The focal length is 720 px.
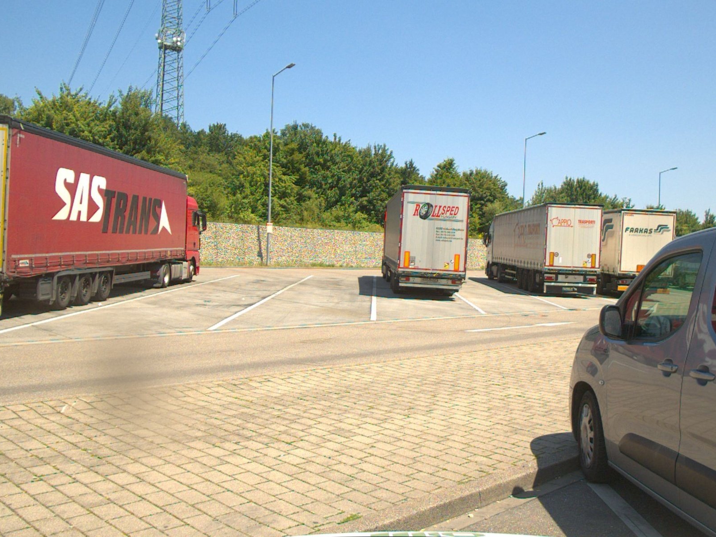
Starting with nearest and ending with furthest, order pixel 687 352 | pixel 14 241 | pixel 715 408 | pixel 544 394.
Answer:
pixel 715 408 < pixel 687 352 < pixel 544 394 < pixel 14 241

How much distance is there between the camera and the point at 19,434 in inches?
223

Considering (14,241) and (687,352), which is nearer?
(687,352)

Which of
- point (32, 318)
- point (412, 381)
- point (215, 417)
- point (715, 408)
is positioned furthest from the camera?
point (32, 318)

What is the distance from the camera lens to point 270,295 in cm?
2541

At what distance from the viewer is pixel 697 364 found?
12.1 ft

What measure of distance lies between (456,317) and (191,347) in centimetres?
983

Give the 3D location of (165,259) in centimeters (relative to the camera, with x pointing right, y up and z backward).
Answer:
(-680, 30, -2584)

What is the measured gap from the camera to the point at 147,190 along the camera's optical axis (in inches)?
925

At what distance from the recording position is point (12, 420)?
240 inches

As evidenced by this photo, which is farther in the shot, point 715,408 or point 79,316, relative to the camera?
point 79,316

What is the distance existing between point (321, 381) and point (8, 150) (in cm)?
991

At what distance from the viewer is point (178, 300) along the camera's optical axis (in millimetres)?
21987

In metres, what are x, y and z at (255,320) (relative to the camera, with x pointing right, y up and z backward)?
(-2.48, -1.20, -17.74)

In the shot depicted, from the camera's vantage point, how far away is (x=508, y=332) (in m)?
15.8

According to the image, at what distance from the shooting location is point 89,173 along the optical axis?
18.8 meters

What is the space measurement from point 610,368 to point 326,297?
813 inches

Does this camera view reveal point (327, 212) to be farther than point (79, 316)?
Yes

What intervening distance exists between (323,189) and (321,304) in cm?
3474

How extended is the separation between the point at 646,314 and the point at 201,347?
918cm

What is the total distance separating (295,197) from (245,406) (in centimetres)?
4947

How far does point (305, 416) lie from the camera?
6.56 metres

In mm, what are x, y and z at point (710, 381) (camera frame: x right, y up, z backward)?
(1752, -538, -3521)
